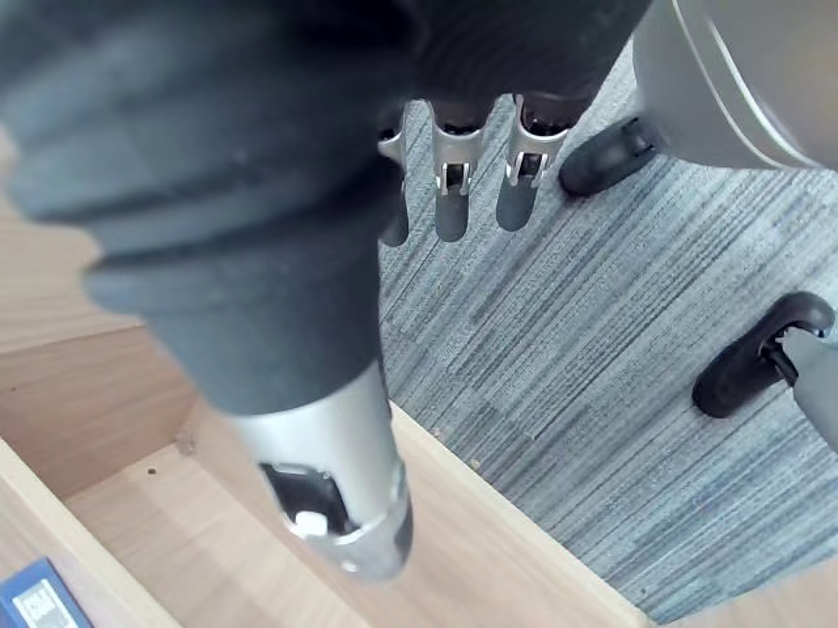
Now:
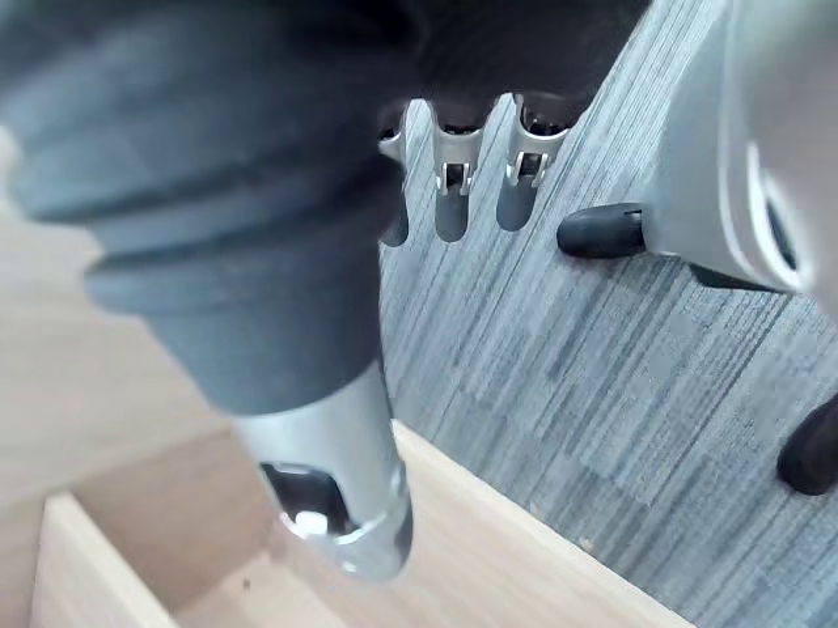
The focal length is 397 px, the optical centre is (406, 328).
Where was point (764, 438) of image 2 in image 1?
[637, 397]
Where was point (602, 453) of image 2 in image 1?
[504, 392]
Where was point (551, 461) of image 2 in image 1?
[460, 393]
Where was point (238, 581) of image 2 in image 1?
[143, 469]
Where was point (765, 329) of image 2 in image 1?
[664, 305]
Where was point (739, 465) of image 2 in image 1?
[612, 415]
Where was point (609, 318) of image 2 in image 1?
[537, 272]
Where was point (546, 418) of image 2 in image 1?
[463, 355]
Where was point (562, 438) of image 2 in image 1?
[472, 376]
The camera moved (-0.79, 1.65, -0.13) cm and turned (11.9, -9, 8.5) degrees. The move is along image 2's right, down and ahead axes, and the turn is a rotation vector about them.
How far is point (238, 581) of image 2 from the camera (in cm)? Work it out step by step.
Match in image 1: (143, 469)
Lens distortion: small
Without the rotation = (143, 469) rotated by (-11.9, 9, -8.5) degrees = (232, 588)
Shift in y = 588 - 581 = 7 px, too small to triangulate
Estimated depth: about 70.5 cm
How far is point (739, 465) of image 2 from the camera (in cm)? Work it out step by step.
Match in image 1: (612, 415)
Lens distortion: small
Without the rotation = (612, 415) rotated by (-11.9, 9, -8.5) degrees = (737, 478)
Shift in y = 478 - 465 = 13 px
Pixels from centre = 478 - 328 = 150 px
Depth = (focal length * move down - pixels from centre * move ahead) / shift = (397 * 1.65 - 150 * (-0.13)) / 13 = (655.05 - (-19.5)) / 13 = 674.55 / 13 = 51.9 cm
